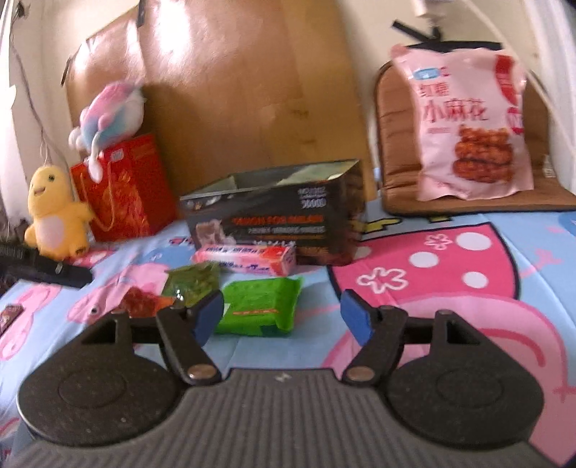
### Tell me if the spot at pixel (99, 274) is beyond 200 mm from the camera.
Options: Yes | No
Yes

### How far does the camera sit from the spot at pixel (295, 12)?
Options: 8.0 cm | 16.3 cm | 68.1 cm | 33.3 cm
33.3 cm

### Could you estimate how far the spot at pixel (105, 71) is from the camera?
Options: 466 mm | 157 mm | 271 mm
466 mm

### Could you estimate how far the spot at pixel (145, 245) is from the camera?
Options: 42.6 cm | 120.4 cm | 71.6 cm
42.6 cm

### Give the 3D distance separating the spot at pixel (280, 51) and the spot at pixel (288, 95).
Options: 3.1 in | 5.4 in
3.1 in

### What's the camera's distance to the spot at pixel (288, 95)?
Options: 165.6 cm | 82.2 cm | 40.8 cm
40.8 cm

